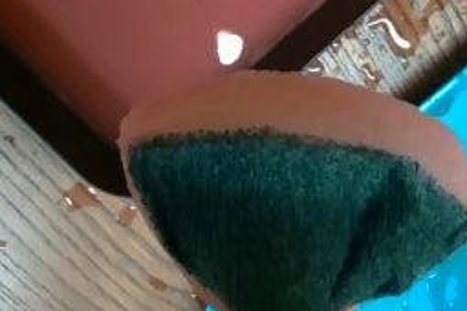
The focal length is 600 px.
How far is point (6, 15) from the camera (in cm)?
22.6
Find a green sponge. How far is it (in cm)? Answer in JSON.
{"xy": [304, 222], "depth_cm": 7.5}
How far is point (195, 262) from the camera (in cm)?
7.9
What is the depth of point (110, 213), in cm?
26.4
